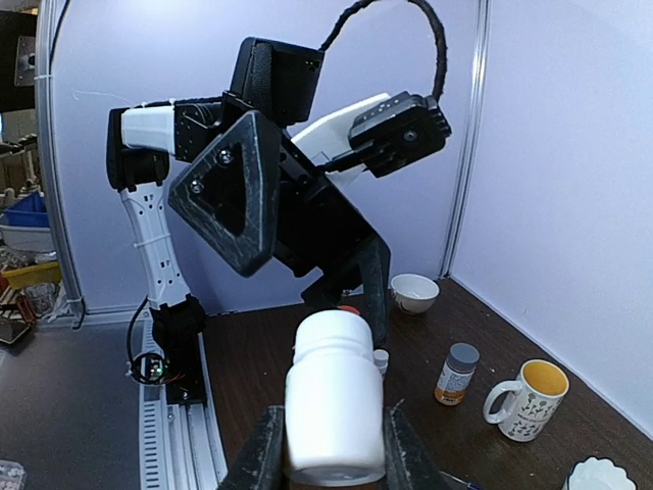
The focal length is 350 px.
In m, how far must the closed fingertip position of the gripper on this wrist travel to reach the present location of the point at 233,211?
0.110

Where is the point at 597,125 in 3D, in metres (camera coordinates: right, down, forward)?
(0.558, -0.245, 0.549)

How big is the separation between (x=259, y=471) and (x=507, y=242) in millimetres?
891

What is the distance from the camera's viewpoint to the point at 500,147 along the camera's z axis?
81.0 cm

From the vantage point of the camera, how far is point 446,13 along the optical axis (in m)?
0.723

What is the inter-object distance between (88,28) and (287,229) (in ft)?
2.067

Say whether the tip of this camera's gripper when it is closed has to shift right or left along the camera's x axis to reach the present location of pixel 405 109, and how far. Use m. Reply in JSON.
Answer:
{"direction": "right", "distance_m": 0.036}

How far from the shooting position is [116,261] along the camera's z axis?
0.653 meters

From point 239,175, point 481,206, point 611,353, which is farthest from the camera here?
point 481,206

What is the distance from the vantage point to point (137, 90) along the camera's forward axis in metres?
0.548

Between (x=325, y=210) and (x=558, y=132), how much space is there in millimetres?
715

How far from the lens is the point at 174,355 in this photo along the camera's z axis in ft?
1.747

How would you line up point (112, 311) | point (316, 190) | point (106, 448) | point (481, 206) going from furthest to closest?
point (481, 206) > point (112, 311) > point (106, 448) > point (316, 190)

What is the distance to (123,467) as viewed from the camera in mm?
360

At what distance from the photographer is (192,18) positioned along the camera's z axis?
533 mm

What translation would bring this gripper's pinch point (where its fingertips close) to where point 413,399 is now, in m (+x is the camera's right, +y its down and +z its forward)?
(0.143, 0.221, 0.461)

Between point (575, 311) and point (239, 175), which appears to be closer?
point (239, 175)

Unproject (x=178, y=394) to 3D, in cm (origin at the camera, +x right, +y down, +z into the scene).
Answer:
(-25.5, 25.3, 50.0)

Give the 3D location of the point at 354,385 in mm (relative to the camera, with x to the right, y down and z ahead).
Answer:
(6, 37, 85)

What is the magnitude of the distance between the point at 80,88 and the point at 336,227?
2.056 feet

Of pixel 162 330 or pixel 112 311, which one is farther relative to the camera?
pixel 112 311

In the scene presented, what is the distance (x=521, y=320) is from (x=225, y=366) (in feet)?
2.309

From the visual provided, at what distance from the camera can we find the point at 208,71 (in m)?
0.591

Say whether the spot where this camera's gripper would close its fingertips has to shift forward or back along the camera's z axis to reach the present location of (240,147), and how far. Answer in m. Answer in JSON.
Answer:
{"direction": "forward", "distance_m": 0.058}

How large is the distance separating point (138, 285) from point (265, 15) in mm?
636

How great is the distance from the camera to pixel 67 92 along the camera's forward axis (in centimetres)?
48.7
